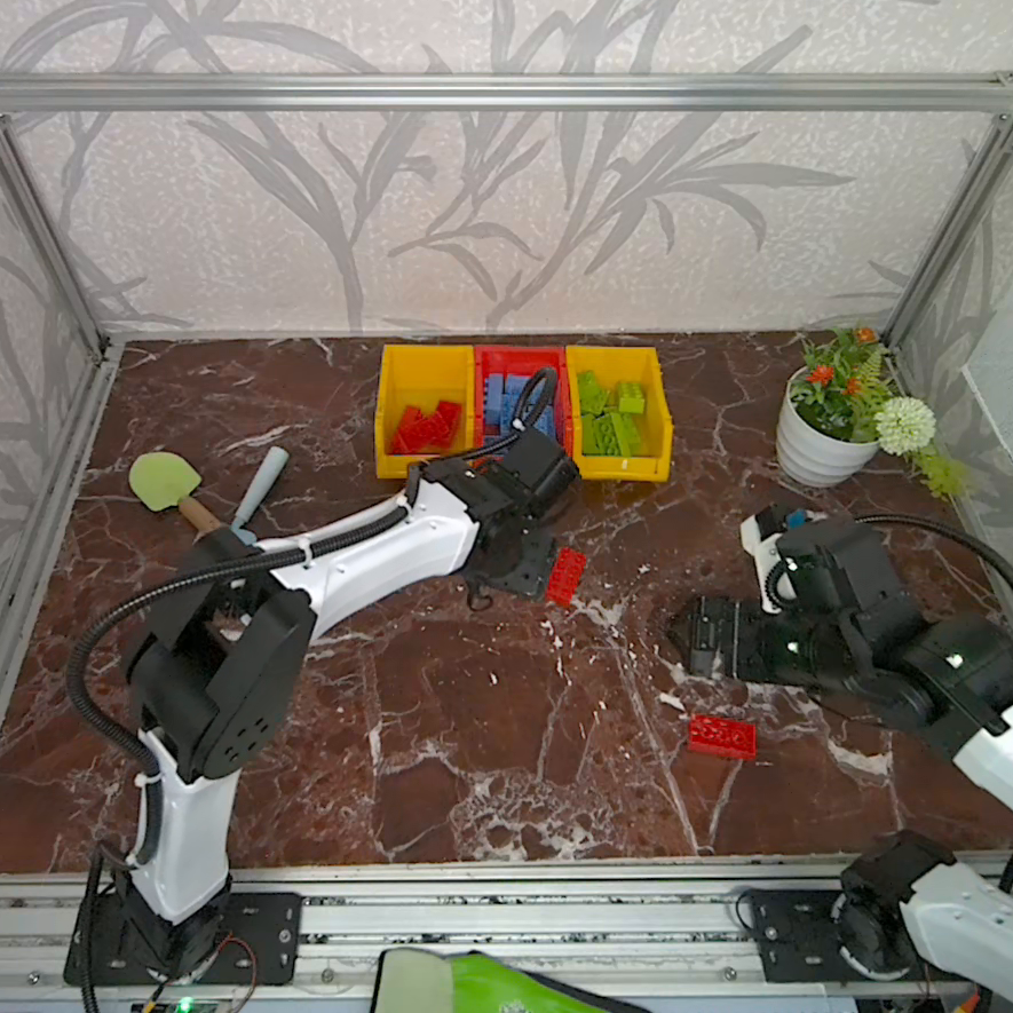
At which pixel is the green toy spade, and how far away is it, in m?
(160, 482), 1.071 m
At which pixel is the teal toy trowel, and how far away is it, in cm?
(272, 464), 106.3 cm
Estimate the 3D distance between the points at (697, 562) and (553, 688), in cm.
23.8
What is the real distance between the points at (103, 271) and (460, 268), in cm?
49.9
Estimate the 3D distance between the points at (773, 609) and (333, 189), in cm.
72.9
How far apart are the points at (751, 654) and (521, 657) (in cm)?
31.1
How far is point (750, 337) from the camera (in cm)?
123.8
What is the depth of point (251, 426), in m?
1.138
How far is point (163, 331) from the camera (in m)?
1.263
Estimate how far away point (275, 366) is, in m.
1.210
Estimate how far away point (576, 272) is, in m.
1.196
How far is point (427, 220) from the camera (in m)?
1.123
